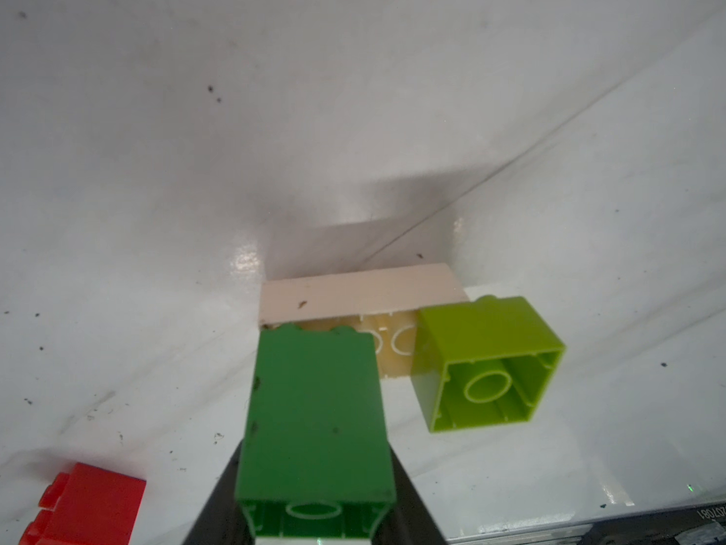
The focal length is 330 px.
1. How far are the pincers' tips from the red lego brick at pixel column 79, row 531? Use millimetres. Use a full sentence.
The red lego brick at pixel column 79, row 531 is located 145 millimetres from the end effector's fingertips.
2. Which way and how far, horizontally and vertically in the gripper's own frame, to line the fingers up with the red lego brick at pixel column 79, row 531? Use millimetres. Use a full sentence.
To line the gripper up with the red lego brick at pixel column 79, row 531 in its own frame, it should move 113 millimetres left and 88 millimetres down.
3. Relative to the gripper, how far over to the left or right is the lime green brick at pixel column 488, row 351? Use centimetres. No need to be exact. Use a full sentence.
The lateral shift required before the jaws line up with the lime green brick at pixel column 488, row 351 is 4 centimetres right.
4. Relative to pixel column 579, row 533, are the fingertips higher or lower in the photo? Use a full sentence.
In the photo, the fingertips appear higher than pixel column 579, row 533.
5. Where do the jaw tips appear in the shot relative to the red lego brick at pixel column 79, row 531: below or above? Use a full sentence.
The jaw tips appear above the red lego brick at pixel column 79, row 531 in the shot.
